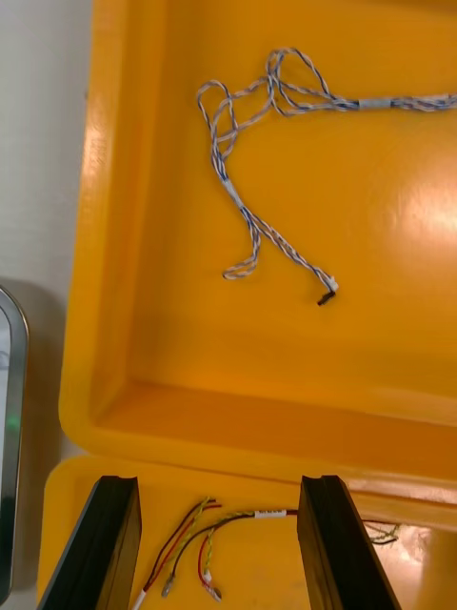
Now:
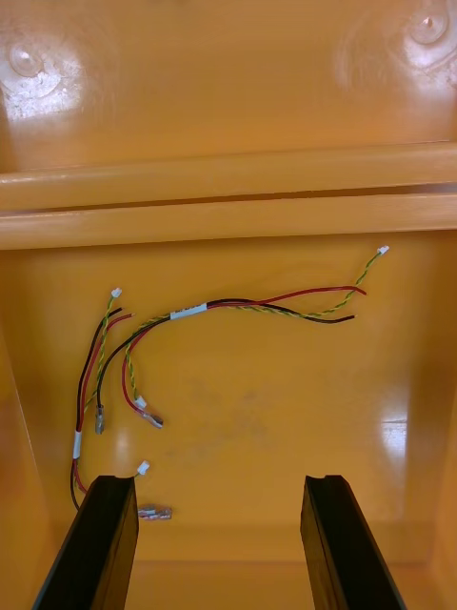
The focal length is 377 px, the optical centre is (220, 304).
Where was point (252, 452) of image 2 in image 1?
out of view
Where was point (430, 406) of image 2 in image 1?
out of view
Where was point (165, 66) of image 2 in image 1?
[301, 342]
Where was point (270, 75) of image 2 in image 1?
[374, 365]
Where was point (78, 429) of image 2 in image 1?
[145, 589]
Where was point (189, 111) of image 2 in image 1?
[310, 375]
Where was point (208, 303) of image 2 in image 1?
[288, 511]
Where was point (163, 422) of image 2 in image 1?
[221, 596]
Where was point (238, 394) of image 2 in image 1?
[291, 582]
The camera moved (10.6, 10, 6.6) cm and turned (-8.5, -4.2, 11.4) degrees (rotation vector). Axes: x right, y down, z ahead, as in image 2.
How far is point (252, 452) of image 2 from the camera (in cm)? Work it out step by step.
In image 1: out of view, so can't triangulate
Depth ≈ 26.9 cm
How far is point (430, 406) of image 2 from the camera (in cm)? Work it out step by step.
In image 1: out of view, so can't triangulate
Depth ≈ 25.3 cm
